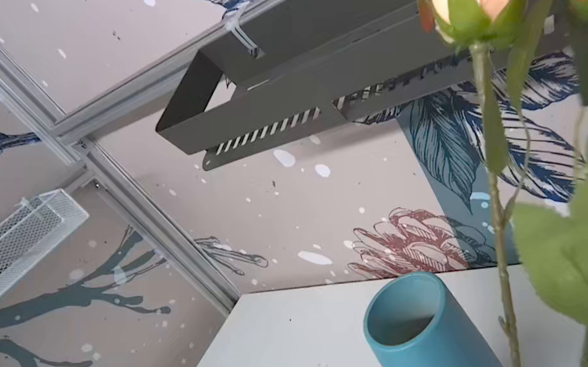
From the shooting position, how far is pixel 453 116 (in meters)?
0.49

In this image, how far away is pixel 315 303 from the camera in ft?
2.54

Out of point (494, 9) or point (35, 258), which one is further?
point (35, 258)

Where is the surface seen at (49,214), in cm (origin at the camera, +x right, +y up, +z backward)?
(-34.6, -4.4, -77.6)

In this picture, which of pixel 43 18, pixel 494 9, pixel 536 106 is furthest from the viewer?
pixel 43 18

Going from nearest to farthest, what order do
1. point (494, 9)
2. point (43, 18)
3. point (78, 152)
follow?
point (494, 9), point (43, 18), point (78, 152)

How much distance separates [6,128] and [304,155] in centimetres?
47.2

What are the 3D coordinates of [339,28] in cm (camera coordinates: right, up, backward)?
(5.0, 14.8, -44.6)

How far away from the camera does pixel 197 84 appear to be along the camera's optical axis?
20.79 inches

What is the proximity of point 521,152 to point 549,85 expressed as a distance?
8.8cm

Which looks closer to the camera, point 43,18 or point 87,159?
point 43,18

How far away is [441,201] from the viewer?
0.58 meters

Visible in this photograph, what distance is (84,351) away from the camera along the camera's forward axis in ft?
2.71

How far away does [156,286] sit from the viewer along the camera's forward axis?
0.92 m

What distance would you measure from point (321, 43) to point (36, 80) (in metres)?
0.54

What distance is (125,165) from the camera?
2.840ft

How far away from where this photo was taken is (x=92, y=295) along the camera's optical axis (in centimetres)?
85.1

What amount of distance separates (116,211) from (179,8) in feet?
1.40

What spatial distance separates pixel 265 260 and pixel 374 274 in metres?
0.23

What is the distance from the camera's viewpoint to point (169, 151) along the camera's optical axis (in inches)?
31.13

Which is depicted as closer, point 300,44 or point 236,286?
point 300,44

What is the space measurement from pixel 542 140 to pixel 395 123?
0.18m

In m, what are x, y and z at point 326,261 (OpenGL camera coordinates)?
(0.065, -0.131, -0.784)
